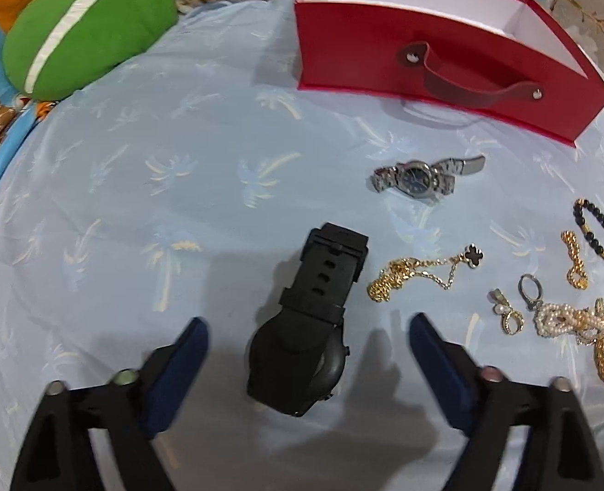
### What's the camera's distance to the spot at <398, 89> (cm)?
21.8 centimetres.

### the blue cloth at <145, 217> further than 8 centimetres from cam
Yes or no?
yes

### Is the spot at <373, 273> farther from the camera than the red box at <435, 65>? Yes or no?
no

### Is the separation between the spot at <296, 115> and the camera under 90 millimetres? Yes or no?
no

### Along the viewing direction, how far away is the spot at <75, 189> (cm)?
20.1 centimetres or so.

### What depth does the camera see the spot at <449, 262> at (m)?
Somewhere near 0.149 metres.

